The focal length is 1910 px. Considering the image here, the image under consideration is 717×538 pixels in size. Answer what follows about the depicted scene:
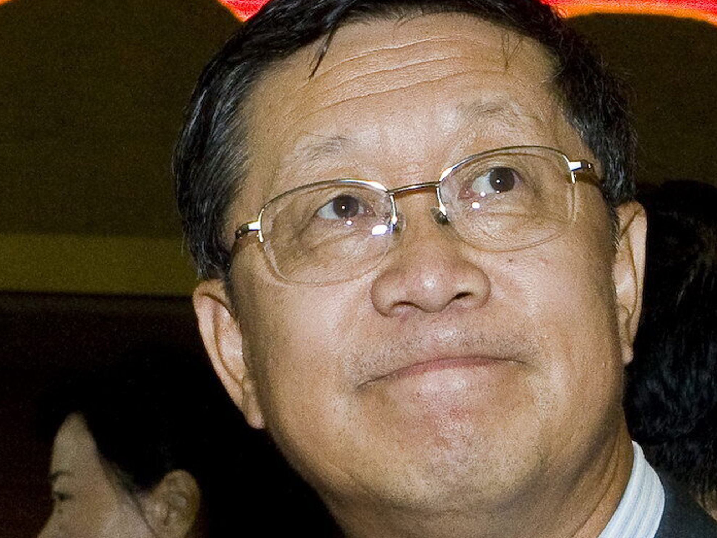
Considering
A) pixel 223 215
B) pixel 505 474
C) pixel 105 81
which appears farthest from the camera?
pixel 105 81

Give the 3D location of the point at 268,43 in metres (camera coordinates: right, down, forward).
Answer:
(-0.07, -0.18, 1.58)

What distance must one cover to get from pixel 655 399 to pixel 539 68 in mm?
683

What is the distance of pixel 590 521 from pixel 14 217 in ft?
23.0

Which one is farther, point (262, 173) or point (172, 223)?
point (172, 223)

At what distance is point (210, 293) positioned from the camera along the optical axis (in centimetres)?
168

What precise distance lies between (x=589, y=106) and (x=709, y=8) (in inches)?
262

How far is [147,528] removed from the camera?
3454 millimetres

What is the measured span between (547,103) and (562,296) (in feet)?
0.64

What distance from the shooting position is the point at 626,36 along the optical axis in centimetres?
808

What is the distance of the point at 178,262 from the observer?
8.15m

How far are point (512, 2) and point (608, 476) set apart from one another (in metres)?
0.40

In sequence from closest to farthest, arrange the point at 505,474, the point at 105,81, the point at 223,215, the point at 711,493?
the point at 505,474, the point at 223,215, the point at 711,493, the point at 105,81

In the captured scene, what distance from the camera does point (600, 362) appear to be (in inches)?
55.6

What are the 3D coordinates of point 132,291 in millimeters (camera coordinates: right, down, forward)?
(-964, 96, 8208)

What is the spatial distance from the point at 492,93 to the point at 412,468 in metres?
0.32

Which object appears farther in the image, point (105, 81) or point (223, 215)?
point (105, 81)

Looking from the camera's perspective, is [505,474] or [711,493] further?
[711,493]

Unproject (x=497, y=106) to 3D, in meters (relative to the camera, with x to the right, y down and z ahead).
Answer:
(0.11, -0.13, 1.49)

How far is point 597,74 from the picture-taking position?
1.61m

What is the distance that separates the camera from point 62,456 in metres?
3.57

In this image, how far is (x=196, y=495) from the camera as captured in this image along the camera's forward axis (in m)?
3.46

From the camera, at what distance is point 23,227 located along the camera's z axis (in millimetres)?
8239
